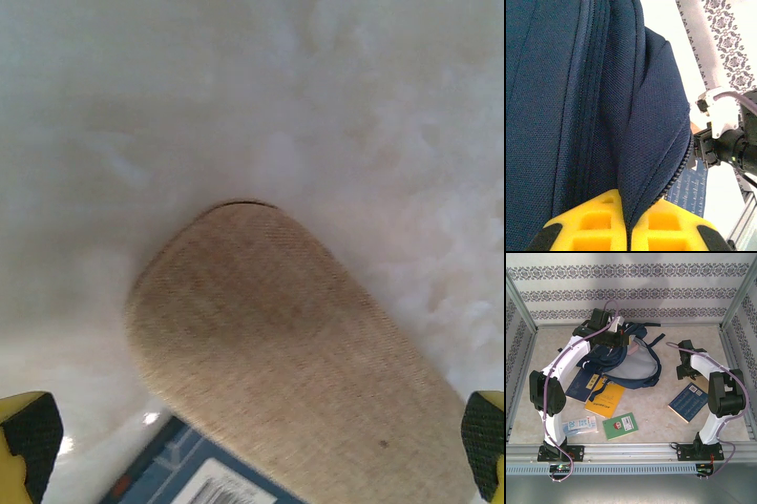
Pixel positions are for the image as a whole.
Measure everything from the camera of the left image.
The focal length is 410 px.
**Lateral shift needed to align the end effector with the tan pouch at pixel (281, 347)? (in cm) Tell me briefly.**
Around 0.7 centimetres to the right.

**How far must the jaws travel forward to reach the level of the tan pouch at pixel (281, 347)? (in cm) Answer in a sentence.**
That'd be 4.3 centimetres.

